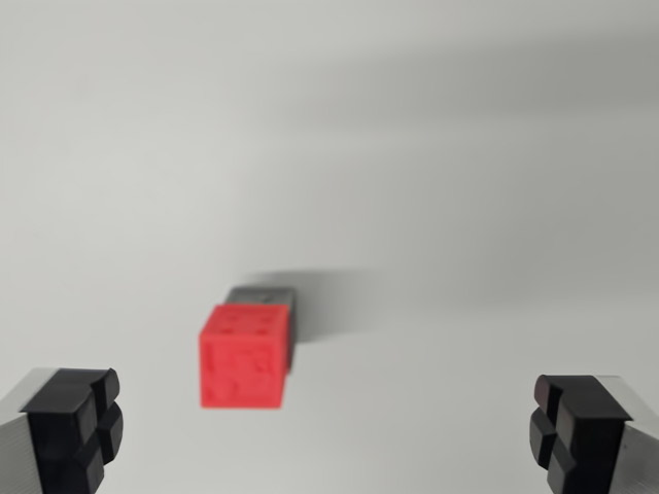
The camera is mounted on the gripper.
Check whether the distance from the camera to point (466, 268) is below 0.9 metres. Answer yes or no.
Yes.
Camera-to-point (8, 51) range (m)? Reply in plain English.
Looks like 0.396 metres.
What's the distance to point (56, 239) from the camera position (m)? Reply in plain English.
0.433 metres or so.
Is point (209, 474) more than 0.21 metres from where the picture was taken? Answer yes or no.
Yes.
For point (247, 462) and point (554, 114), whose distance to the camera is larger? Reply in plain English.
Looks like point (247, 462).
